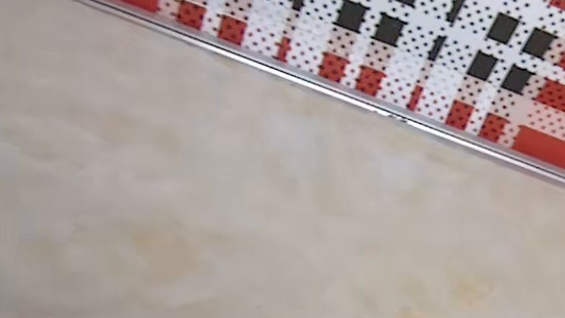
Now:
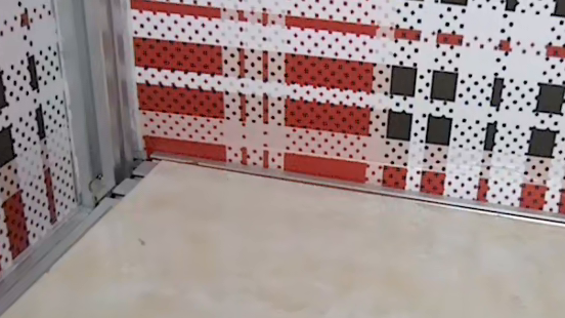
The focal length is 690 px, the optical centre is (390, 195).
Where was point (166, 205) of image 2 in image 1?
out of view
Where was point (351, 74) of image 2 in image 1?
out of view
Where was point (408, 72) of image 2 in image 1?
out of view
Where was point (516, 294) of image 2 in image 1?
[292, 175]
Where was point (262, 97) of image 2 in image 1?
out of view
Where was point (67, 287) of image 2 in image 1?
out of view
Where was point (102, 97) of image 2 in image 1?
out of view
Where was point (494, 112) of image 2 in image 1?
out of view
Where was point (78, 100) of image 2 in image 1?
out of view
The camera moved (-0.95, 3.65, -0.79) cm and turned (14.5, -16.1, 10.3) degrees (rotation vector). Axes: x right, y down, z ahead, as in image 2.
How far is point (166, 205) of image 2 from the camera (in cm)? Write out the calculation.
In image 1: out of view, so can't triangulate
Depth ≈ 44.4 cm
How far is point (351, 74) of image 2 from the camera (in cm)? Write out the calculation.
In image 1: out of view, so can't triangulate
Depth ≈ 49.6 cm
